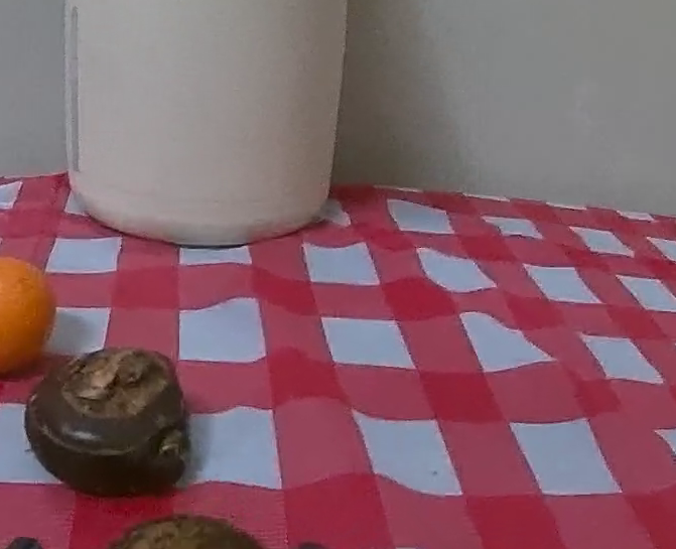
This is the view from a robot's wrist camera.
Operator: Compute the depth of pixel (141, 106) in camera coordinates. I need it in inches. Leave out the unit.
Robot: 11.8
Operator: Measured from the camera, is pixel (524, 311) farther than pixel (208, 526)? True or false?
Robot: True
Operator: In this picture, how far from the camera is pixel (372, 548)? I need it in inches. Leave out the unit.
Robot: 6.9
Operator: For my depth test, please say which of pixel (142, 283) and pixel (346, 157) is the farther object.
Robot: pixel (346, 157)
